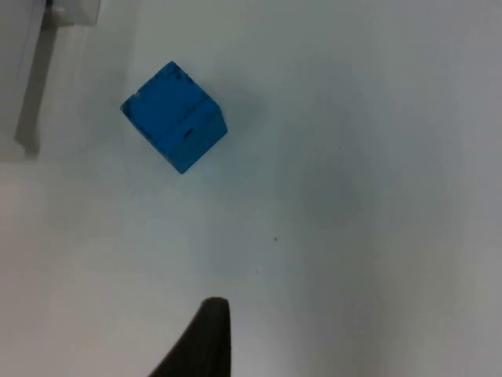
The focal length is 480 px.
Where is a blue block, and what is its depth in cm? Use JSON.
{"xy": [173, 113], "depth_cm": 32.0}
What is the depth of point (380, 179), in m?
0.352
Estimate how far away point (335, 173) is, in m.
0.355
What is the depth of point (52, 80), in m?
0.385
